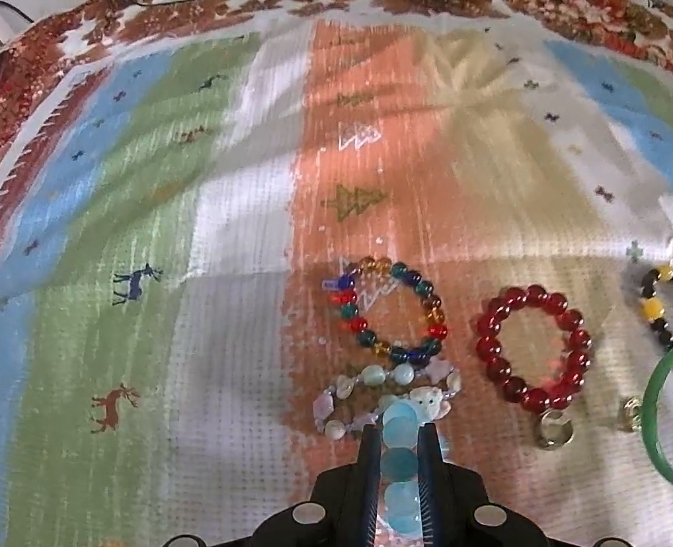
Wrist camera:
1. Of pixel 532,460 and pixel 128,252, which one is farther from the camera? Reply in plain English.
Probably pixel 128,252.
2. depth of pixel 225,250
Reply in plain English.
Approximately 0.250 meters.
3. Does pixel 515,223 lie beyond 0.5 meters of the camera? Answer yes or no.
No
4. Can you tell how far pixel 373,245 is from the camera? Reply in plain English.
Depth: 0.247 meters.
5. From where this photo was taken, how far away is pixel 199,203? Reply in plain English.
That's 0.273 meters.
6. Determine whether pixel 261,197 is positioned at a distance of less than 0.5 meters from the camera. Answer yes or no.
Yes
